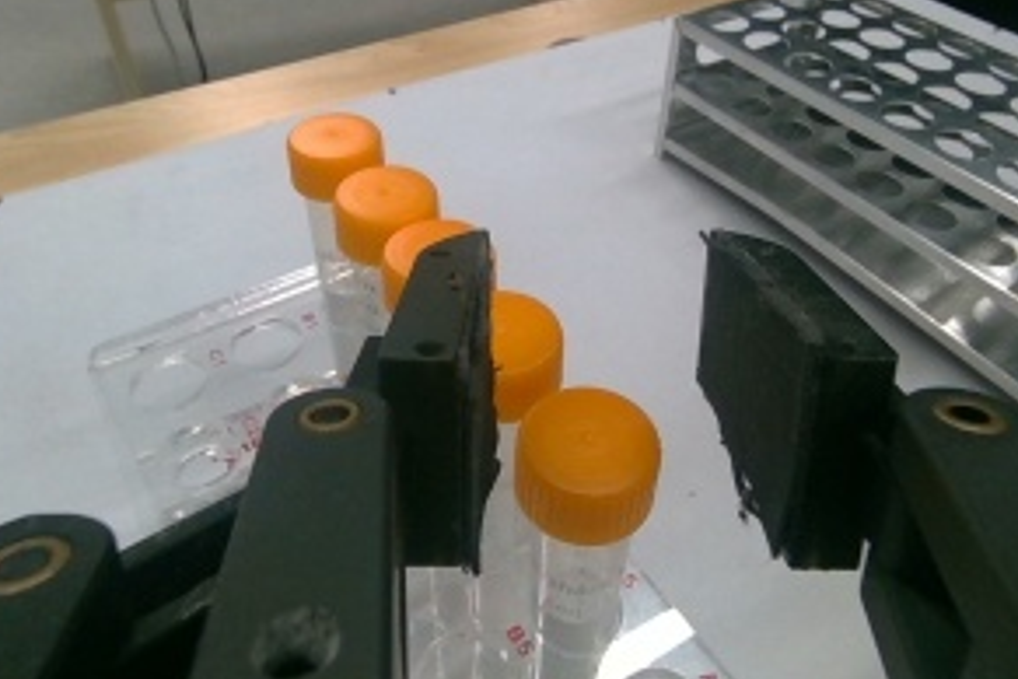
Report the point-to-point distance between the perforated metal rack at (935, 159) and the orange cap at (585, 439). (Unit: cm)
approximately 20.9 centimetres
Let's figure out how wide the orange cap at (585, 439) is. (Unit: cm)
approximately 2.0 centimetres
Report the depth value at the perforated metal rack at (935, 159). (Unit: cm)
approximately 25.7 centimetres
